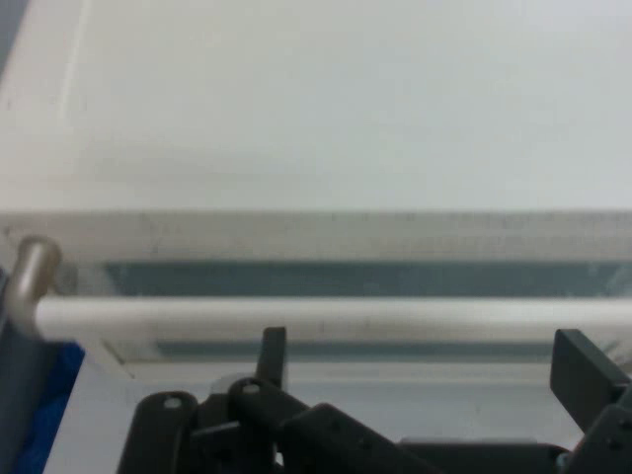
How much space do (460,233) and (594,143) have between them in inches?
3.54

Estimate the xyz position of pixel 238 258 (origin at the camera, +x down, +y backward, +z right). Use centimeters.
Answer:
(1.3, -34.5, -4.5)

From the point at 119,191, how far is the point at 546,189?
0.227 m

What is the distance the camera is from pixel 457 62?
0.363 meters

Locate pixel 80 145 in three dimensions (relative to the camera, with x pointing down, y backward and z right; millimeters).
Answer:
(-51, -337, -132)

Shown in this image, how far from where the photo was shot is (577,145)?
0.332 metres

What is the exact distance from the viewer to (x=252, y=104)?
1.148ft

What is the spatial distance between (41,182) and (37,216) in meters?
0.021

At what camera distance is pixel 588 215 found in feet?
1.039

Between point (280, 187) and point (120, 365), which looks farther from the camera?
point (120, 365)

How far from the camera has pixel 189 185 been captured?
323mm

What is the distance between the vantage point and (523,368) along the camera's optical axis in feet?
1.764

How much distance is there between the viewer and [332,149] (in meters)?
0.333

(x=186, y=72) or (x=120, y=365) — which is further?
(x=120, y=365)

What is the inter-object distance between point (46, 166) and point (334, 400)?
0.354 m

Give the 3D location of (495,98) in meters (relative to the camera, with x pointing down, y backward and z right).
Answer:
(-0.080, -0.349, 0.104)

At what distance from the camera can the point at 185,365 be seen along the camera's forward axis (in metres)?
0.510

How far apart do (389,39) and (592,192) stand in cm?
15.1

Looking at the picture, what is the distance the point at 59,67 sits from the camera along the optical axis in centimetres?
36.5

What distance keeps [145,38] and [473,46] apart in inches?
8.01
